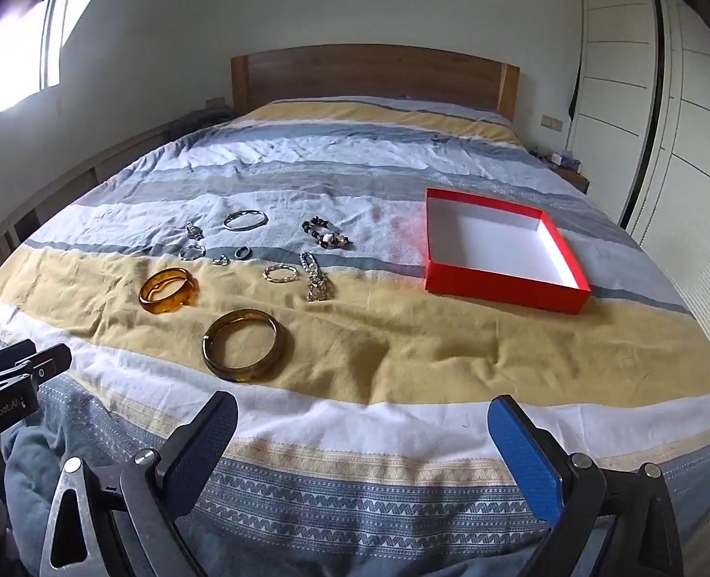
Give me the range from the camera to the red cardboard box at pixel x=505, y=294. Answer in millimetres.
roughly 316 millimetres
The striped bed at pixel x=404, y=357 from the red cardboard box at pixel x=505, y=294, distance? Answer in millimetres.
roughly 149 millimetres
how far pixel x=196, y=225 from pixel x=499, y=544
Answer in millimetres.
roughly 604 millimetres
Estimate depth: the striped bed at pixel x=404, y=357. Answer in millimetres.
roughly 273 millimetres
